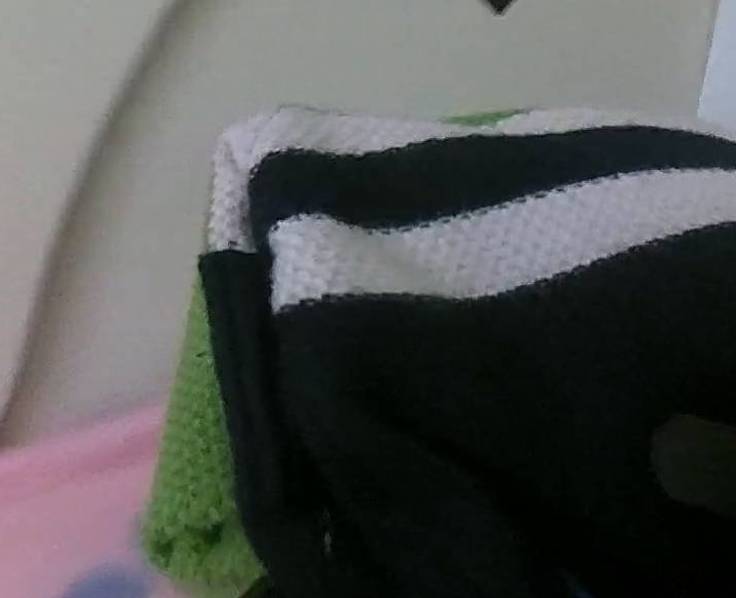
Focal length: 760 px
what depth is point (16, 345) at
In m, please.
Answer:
Estimated at 0.331 m.
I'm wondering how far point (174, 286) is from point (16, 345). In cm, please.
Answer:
They're about 8.2 cm apart.
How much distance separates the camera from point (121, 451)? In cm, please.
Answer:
Estimated at 29.9 cm.
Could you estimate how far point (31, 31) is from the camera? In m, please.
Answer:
That's 0.276 m.
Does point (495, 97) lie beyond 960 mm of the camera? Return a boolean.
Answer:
False
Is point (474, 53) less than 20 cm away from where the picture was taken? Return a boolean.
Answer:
False
